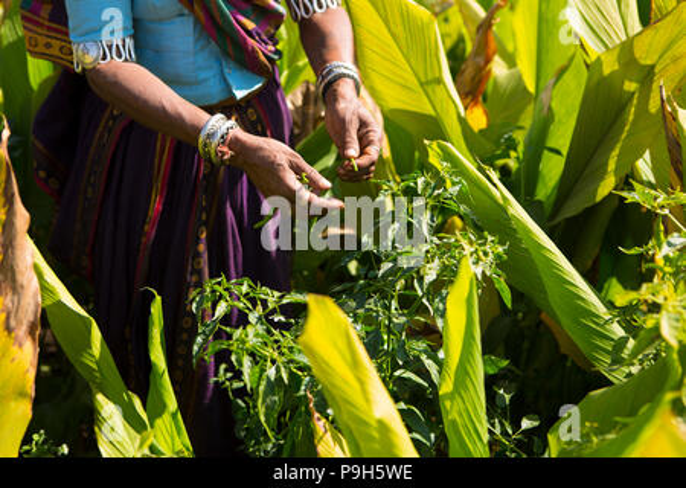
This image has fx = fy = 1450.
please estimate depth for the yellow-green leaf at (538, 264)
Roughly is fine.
I'd estimate 1.9 m.
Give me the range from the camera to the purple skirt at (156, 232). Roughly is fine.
2.1 m or so.
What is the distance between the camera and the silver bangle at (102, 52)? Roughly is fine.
Approximately 2.0 m.
